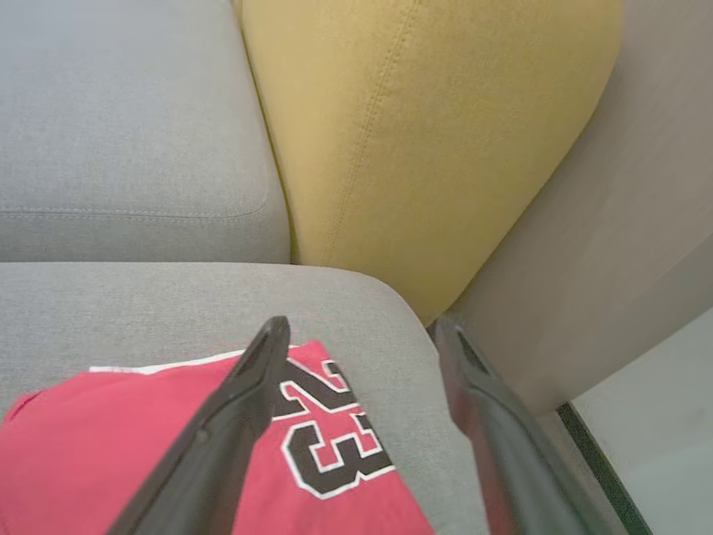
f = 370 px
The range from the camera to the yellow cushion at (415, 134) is 38.7 cm.
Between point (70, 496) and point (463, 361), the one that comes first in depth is point (463, 361).
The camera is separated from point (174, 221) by 42.7 cm.
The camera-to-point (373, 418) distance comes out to 27.9 cm.
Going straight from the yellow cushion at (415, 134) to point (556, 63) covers 15.2 cm.
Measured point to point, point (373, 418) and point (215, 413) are 22.9 cm apart.
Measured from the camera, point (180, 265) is 35.7 cm away.
